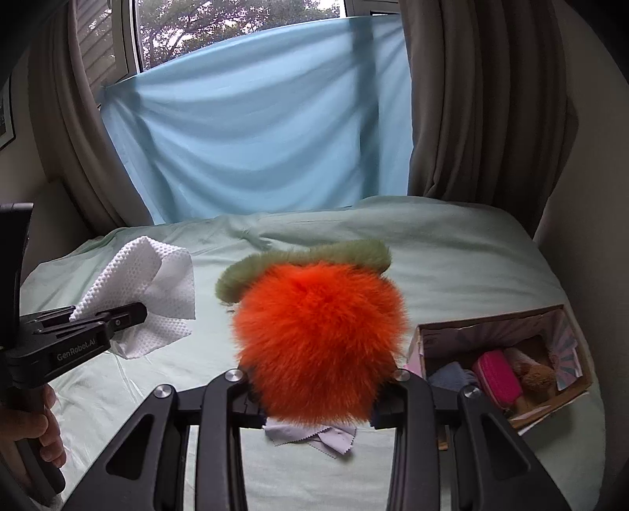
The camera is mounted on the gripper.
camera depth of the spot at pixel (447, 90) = 0.390 m.
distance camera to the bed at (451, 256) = 0.466 m.
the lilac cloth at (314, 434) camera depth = 0.279 m.
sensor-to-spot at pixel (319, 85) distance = 0.602 m.
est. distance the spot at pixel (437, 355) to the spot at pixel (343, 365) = 0.314 m.
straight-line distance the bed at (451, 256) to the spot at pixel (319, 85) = 0.629 m.
